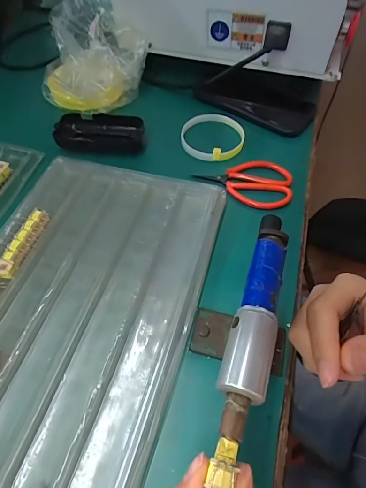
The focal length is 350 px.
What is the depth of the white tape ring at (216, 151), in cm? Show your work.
Edge pixels: (180, 137), (245, 137)
Real size ≈ 8.5 cm
Apparent size = 245 - 180 = 65 px
Distance from the camera = focal length * real size / apparent size = 350 * 8.5 / 65 = 45.8 cm
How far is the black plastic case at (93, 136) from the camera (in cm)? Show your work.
Edge pixels: (53, 131), (144, 135)
Real size ≈ 11.9 cm
Apparent size = sqrt((144 - 53)^2 + (135 - 131)^2) = 91 px
Distance from the camera = focal length * real size / apparent size = 350 * 11.9 / 91 = 45.8 cm
